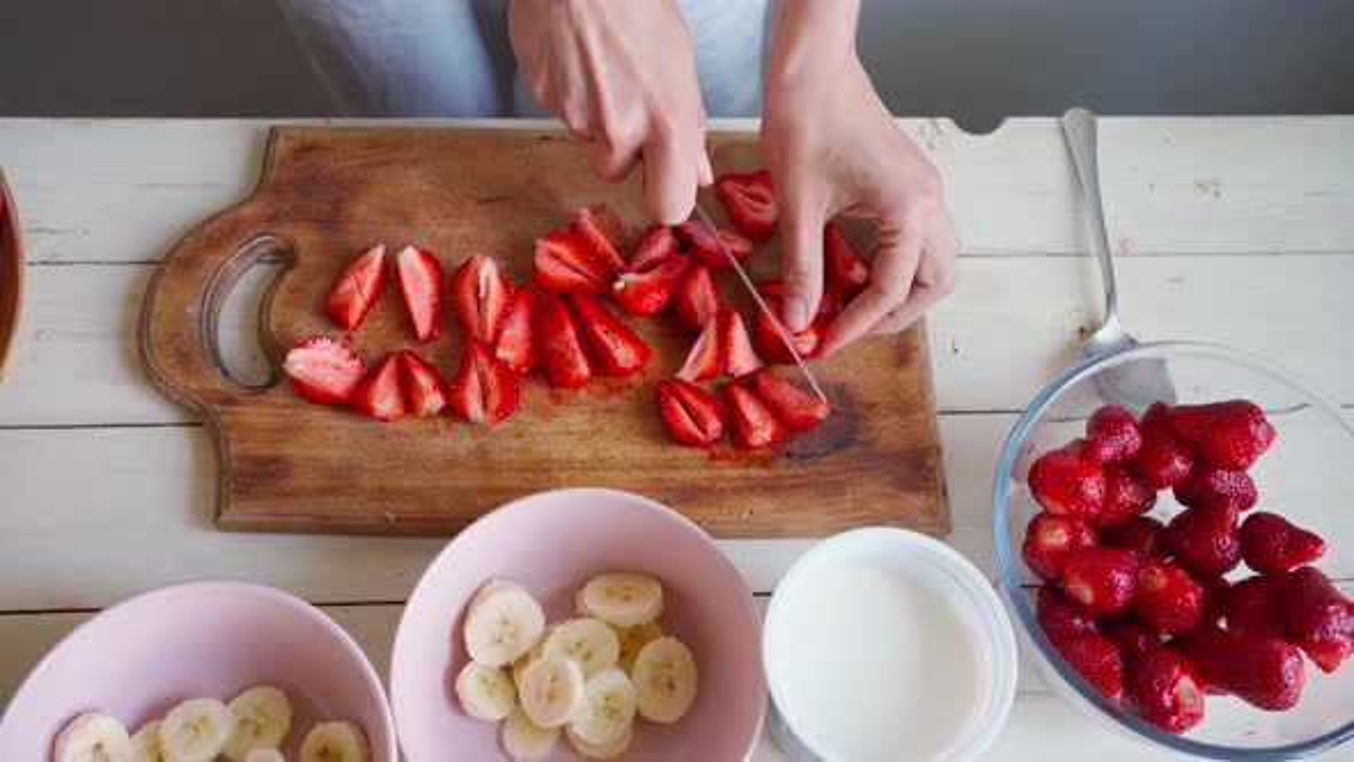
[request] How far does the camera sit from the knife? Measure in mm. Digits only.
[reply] 792
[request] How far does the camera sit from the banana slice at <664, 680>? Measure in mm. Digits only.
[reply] 723
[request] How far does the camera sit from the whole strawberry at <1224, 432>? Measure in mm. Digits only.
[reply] 737
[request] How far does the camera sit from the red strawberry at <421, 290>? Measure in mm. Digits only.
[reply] 801
